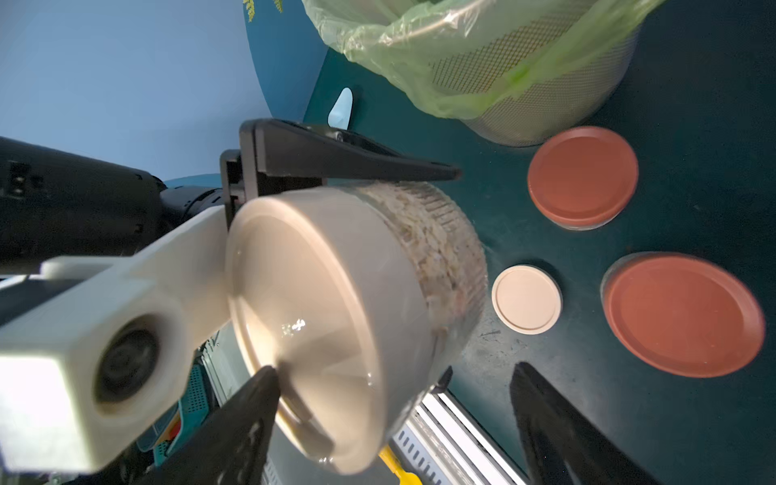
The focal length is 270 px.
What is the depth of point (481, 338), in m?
0.391
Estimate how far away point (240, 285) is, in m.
0.098
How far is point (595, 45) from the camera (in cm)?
16.4
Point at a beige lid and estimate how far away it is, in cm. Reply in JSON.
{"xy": [526, 294], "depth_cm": 34.6}
